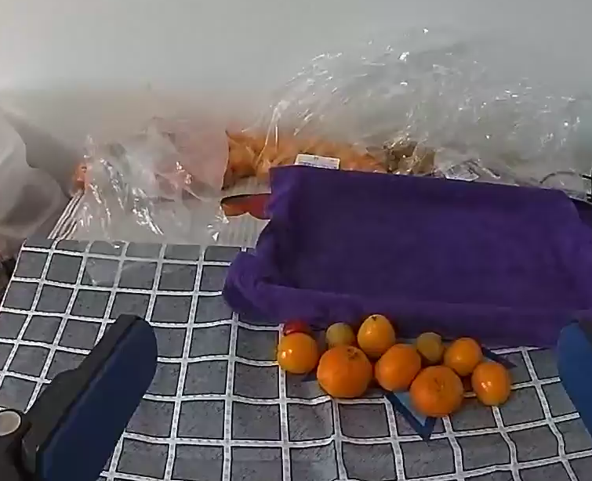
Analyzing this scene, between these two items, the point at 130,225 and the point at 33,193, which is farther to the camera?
the point at 33,193

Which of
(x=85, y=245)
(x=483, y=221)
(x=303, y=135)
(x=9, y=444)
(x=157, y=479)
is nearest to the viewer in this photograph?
(x=9, y=444)

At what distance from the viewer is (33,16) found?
58.0 centimetres

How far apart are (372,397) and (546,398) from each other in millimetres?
144

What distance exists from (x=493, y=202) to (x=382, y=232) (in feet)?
0.47

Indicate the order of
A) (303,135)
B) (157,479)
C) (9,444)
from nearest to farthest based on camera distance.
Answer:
(9,444)
(157,479)
(303,135)

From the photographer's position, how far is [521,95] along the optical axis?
54.3 cm

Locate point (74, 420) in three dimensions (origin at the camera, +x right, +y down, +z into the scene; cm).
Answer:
(-4.0, 3.3, 7.7)

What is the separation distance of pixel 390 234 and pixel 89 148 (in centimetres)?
37.2

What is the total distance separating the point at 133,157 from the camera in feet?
1.75

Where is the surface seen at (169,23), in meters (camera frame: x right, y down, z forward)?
(-0.178, -0.285, 0.589)

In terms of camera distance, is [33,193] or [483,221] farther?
[33,193]

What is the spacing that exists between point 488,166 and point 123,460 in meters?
0.51

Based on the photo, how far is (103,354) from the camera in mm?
93

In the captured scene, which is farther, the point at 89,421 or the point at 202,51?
the point at 202,51

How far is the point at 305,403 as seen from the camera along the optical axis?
36.3 centimetres

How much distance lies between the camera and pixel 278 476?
314 mm

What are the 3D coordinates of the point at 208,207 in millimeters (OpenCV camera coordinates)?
(-93, -34, 502)

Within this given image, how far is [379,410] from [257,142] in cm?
38.6

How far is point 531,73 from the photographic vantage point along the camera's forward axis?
604 mm

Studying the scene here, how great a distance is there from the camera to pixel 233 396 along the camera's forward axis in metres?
0.37

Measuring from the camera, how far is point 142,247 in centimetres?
49.5

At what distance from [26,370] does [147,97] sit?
0.43 meters
